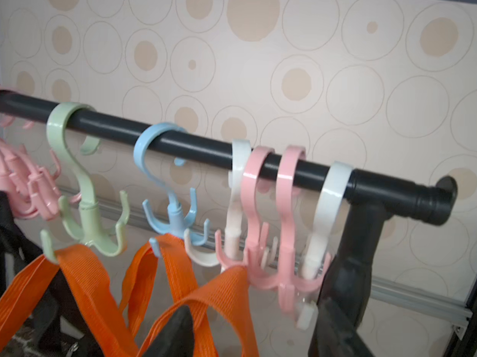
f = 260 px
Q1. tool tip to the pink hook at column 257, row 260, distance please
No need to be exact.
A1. Around 10 centimeters.

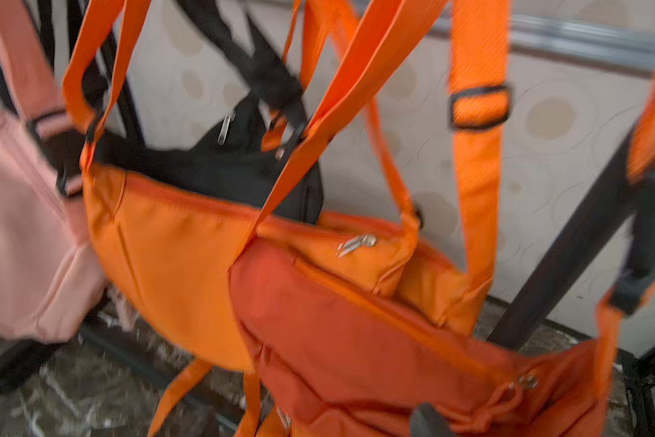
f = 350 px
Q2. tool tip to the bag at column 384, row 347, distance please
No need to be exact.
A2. Around 19 centimeters.

